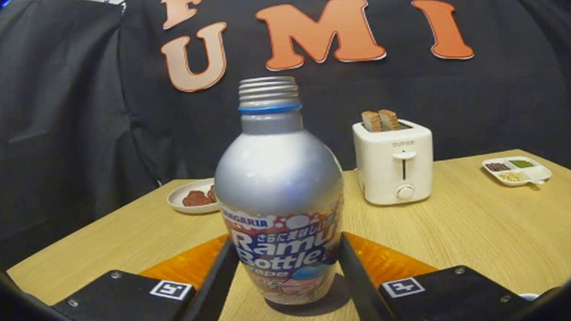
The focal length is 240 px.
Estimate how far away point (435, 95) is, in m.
0.610
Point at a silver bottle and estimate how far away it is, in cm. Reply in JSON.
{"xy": [278, 173], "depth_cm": 10.1}
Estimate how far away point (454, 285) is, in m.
0.061
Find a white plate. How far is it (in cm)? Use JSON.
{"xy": [203, 184], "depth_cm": 72.6}
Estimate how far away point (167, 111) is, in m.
1.079
